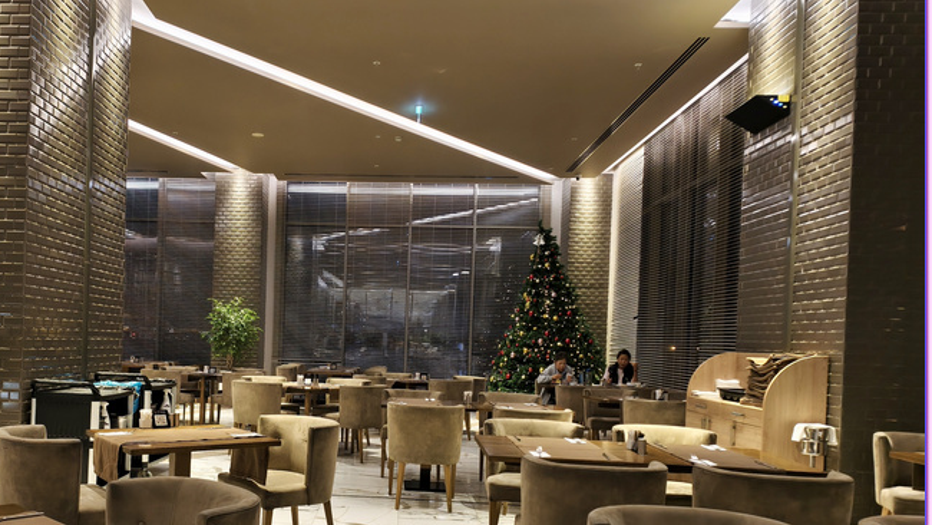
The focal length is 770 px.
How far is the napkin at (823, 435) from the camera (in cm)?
484.3
